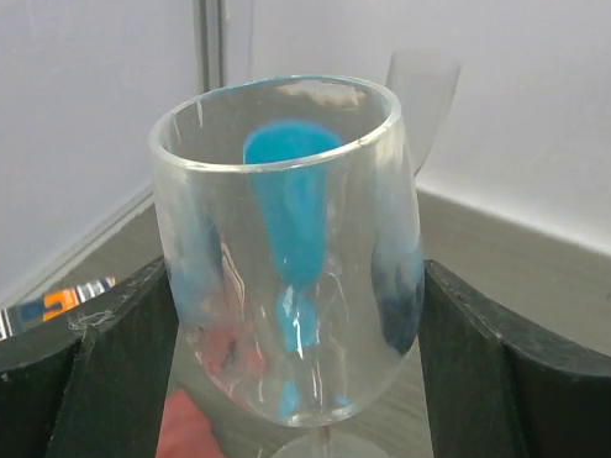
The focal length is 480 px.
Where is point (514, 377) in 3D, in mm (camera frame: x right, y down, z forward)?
(34, 24, 78)

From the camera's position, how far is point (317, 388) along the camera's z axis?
0.12m

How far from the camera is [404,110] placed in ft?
1.22

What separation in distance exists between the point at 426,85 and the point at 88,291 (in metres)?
0.32

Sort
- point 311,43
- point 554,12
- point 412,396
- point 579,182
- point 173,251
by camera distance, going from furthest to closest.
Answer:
point 311,43 > point 579,182 > point 554,12 > point 412,396 > point 173,251

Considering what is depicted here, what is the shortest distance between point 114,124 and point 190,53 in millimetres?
145

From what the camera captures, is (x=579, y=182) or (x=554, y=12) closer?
(x=554, y=12)

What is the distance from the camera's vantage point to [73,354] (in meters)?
0.08

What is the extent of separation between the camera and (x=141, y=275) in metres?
0.13

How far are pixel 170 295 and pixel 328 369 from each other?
0.05m

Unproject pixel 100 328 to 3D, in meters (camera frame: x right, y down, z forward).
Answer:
(-0.038, 0.019, 0.090)

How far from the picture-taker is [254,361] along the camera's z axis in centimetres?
11.2

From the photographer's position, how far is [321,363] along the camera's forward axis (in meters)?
0.11

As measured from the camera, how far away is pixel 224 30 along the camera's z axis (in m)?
0.60

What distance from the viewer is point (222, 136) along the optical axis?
129 mm

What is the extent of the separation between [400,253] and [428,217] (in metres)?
0.46

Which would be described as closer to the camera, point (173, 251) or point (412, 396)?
point (173, 251)

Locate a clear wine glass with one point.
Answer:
(290, 251)
